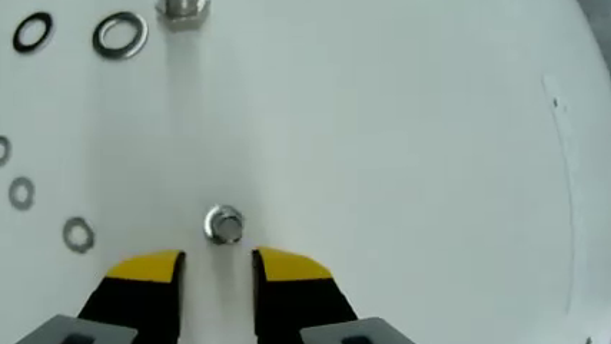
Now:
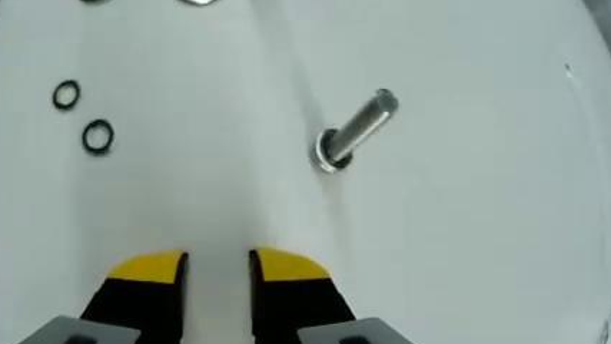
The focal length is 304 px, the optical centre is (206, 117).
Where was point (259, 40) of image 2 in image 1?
[169, 107]
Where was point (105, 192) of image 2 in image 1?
[26, 243]
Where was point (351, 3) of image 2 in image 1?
[287, 56]
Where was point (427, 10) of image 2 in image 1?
[387, 60]
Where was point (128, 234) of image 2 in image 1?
[43, 279]
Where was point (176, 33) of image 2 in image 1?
[91, 95]
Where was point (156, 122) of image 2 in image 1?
[65, 187]
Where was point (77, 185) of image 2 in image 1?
[7, 233]
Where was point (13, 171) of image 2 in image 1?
out of view
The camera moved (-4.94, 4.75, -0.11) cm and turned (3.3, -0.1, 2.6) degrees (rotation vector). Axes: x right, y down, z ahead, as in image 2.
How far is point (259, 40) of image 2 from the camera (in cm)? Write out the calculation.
Match in image 1: (169, 107)
Lens distortion: small
Without the rotation = (169, 107) rotated by (-3.3, 0.1, -2.6) degrees = (170, 126)
Parallax in x = 170 − 259 = -89 px
Pixels from centre = 170 − 206 = -36 px
Depth = (focal length × move right − pixels from centre × move ahead) / parallax = (304 × (-4.94) − (-36) × (-0.11)) / (-89) = (-1501.76 − 3.96) / (-89) = -1505.72 / (-89) = 16.9 cm
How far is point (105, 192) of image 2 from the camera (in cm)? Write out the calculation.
Match in image 1: (26, 243)
Lens distortion: too large to triangulate
Depth ≈ 13.5 cm
